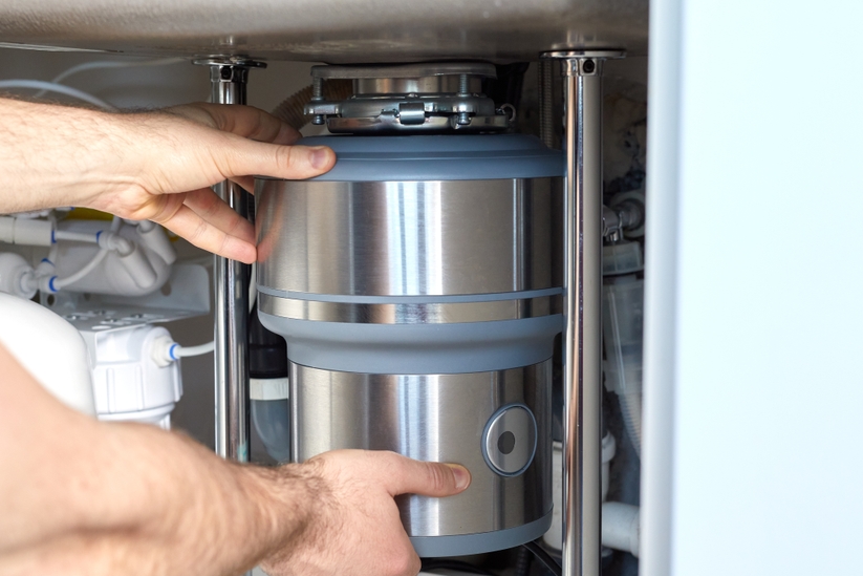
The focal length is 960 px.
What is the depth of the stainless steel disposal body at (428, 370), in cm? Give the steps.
Endpoints: (423, 134), (423, 558)
Physical size: about 29.7 cm
Size in the image = 558 - 134 = 424 px
Depth = focal length * physical size / size in the image = 960 * 29.7 / 424 = 67.2 cm
